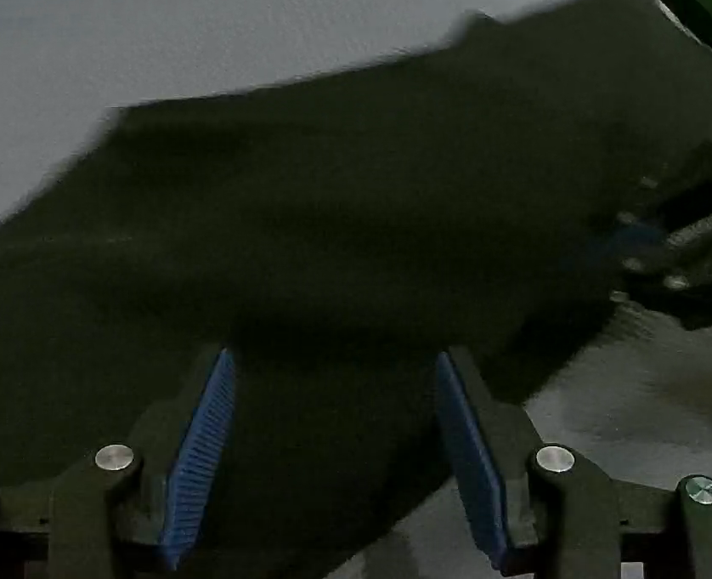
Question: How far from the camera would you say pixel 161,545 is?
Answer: About 7cm.

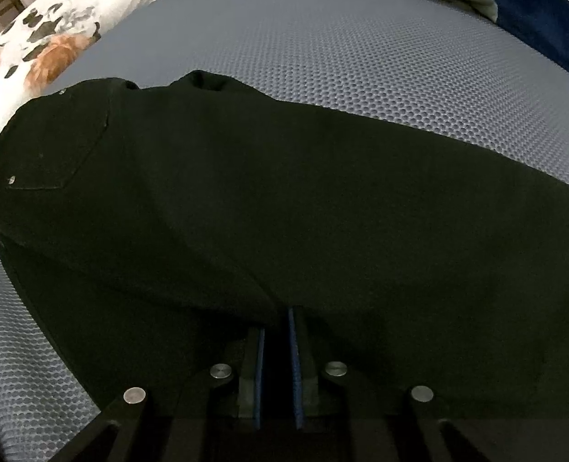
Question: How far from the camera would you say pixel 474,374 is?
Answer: About 9cm.

